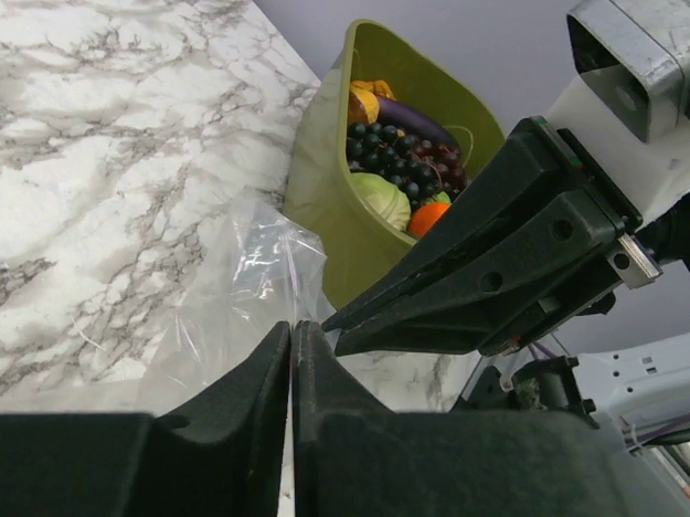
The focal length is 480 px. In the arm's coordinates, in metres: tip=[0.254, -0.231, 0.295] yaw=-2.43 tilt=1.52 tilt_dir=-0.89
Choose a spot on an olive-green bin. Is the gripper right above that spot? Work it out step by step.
Olive-green bin: at (365, 245)
Going straight down, the gripper lands at: (93, 495)
Error right in the image ≈ 0.157 m
Error up in the image ≈ 0.204 m
Image right, in the arm's axes = (cos(yaw), sin(yaw)) = (cos(-2.43), sin(-2.43)) = (-0.757, -0.653)
Image up, in the arm's axes = (-sin(yaw), cos(yaw)) = (0.653, -0.757)
Move = error right · image right + error up · image up = 0.157 · (-0.757, -0.653) + 0.204 · (0.653, -0.757) = (0.014, -0.257) m
New position = tip + move = (0.254, -0.231) + (0.014, -0.257) = (0.268, -0.488) m
Length of the move = √(0.014² + (-0.257)²) = 0.257 m
Lined up (within 0.02 m)? 0.257 ≥ 0.02, so no
